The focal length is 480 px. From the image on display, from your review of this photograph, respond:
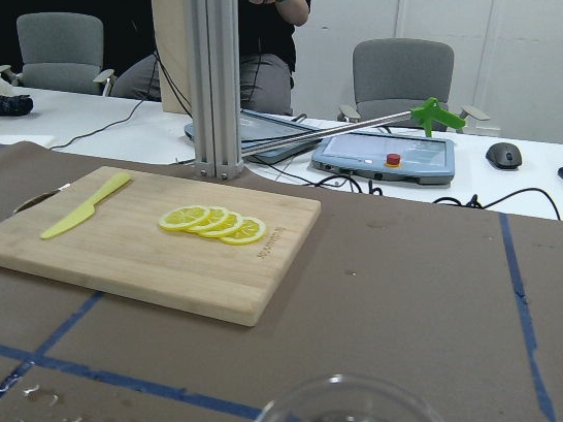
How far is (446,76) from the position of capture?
2.034 metres

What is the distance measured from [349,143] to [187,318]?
742mm

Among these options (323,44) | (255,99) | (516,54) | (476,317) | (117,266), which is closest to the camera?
(476,317)

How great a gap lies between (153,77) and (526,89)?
5.808 feet

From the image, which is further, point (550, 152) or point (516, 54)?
point (516, 54)

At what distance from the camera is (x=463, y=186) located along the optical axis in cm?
96.3

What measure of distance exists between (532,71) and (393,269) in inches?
85.74

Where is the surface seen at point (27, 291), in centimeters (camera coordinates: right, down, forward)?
(-24.5, 7.8, 46.9)

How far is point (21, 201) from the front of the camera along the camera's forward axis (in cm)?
64.0

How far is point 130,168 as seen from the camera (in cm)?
73.3

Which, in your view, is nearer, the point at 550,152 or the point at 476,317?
the point at 476,317

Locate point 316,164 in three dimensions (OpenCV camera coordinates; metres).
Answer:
(0.074, -0.100, 1.023)

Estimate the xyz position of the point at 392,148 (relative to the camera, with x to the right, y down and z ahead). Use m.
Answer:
(0.251, -0.143, 1.073)

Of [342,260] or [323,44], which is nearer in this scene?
[342,260]

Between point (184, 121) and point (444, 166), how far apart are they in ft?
2.346

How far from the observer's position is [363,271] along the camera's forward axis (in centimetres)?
50.4

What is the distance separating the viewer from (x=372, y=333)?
41.9 centimetres

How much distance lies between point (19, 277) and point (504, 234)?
550 mm

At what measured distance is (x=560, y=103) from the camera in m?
2.274

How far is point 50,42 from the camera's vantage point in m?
2.549

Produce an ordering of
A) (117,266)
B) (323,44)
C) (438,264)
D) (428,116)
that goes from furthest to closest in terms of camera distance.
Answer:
(323,44) → (428,116) → (438,264) → (117,266)

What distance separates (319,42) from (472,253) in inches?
84.15

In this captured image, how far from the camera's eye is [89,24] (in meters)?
2.497
